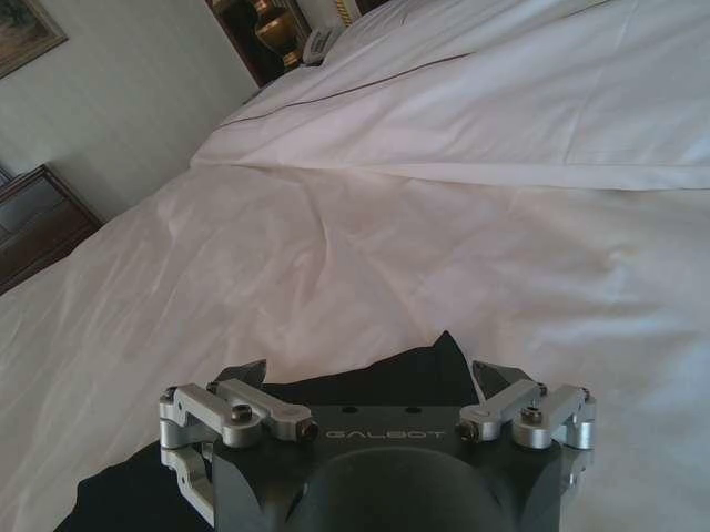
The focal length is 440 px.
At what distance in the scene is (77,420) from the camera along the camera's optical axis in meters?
0.499

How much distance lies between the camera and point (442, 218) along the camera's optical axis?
45.5 cm

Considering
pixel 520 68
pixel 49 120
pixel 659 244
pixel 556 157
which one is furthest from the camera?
pixel 49 120

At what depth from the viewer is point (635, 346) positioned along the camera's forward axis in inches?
10.10

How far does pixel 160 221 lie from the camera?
1.055 meters

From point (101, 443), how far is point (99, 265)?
0.676m

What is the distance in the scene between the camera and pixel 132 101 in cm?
301.0

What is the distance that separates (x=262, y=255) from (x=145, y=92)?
9.946 feet

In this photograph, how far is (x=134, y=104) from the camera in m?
3.021

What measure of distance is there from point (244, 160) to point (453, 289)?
2.721 feet

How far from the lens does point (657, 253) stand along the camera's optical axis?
289 mm

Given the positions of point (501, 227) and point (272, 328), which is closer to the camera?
point (501, 227)

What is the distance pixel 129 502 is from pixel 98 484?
0.156 ft

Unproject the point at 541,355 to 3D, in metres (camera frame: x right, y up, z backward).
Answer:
(0.125, -0.056, -0.283)

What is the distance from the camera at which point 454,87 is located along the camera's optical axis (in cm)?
50.3

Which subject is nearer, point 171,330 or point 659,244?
point 659,244

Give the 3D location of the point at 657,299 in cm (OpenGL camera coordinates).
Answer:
(19.2, -1.9, -26.9)

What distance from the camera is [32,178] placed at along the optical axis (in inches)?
96.31

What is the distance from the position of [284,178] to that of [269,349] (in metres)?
0.499

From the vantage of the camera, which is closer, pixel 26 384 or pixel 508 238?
pixel 508 238

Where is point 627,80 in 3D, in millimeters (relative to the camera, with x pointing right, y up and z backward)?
(226, 154, -350)

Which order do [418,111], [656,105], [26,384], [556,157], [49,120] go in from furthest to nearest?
[49,120]
[26,384]
[418,111]
[556,157]
[656,105]

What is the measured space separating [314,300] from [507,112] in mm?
272
